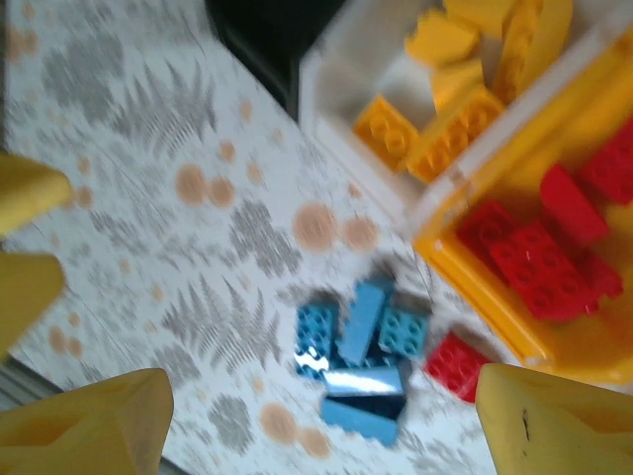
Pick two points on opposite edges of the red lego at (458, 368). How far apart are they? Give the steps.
Physical size ~ 3.4 cm
Edges: (445, 387), (473, 349)
Size in the image = sqrt((473 - 445)**2 + (387 - 349)**2) = 47 px
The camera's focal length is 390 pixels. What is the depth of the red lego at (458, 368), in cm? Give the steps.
Distance from the camera = focal length * physical size / size in the image = 390 * 3.4 / 47 = 28.2 cm
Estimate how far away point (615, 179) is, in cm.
21.8
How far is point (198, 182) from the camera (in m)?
0.388
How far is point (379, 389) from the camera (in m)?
0.286
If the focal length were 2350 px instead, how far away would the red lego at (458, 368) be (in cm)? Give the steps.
Distance from the camera = focal length * physical size / size in the image = 2350 * 3.4 / 47 = 170.0 cm
